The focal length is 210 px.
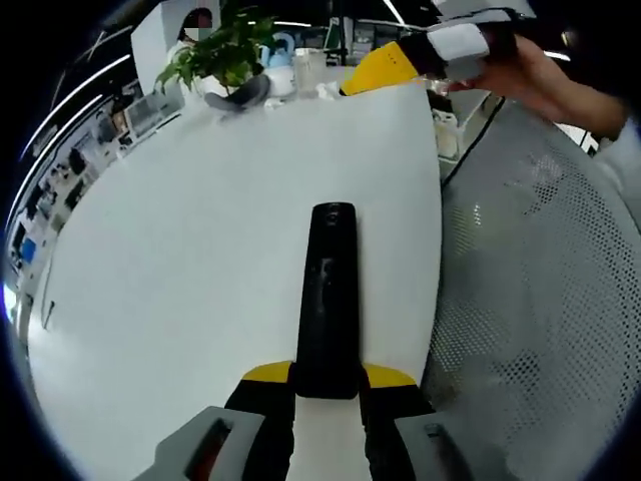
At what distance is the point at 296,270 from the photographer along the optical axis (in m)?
0.161

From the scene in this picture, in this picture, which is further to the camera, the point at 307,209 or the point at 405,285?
the point at 307,209

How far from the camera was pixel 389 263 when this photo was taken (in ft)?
0.536

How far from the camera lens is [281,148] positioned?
26.6 cm

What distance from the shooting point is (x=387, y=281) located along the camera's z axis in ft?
0.509

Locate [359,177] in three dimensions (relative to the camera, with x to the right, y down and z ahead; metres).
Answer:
(0.030, -0.089, 0.222)

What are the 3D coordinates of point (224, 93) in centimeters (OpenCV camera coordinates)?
(-29.6, -45.7, 39.7)

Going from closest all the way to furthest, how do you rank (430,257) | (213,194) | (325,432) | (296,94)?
(325,432), (430,257), (213,194), (296,94)

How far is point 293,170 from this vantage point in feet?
0.763

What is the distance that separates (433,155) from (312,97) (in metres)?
0.357

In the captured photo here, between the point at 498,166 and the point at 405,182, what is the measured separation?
108mm

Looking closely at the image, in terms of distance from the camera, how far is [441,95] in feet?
2.780

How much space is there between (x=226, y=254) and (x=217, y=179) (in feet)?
0.425

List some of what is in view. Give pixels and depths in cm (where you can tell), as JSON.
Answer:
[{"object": "potted plant", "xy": [225, 60]}, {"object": "black remote control", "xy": [326, 301], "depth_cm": 11.6}, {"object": "clear bottle", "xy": [306, 72]}, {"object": "white table", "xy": [180, 261], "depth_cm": 16.8}, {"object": "grey mesh chair", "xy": [541, 301]}]

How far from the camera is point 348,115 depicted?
0.335 meters

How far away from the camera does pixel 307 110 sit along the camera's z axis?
1.171 ft

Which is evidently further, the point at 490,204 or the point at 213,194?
the point at 213,194

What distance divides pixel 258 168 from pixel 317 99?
0.319 m
